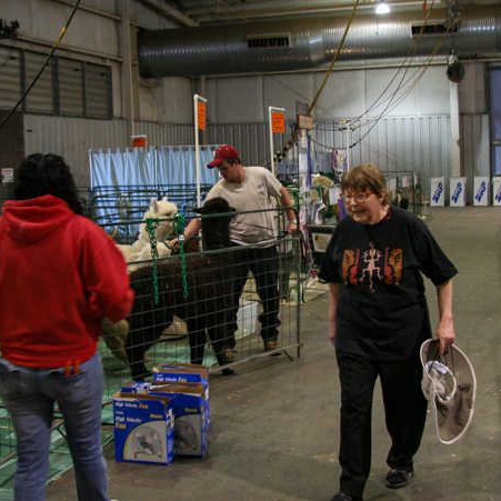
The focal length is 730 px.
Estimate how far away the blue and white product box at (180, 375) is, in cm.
465.6
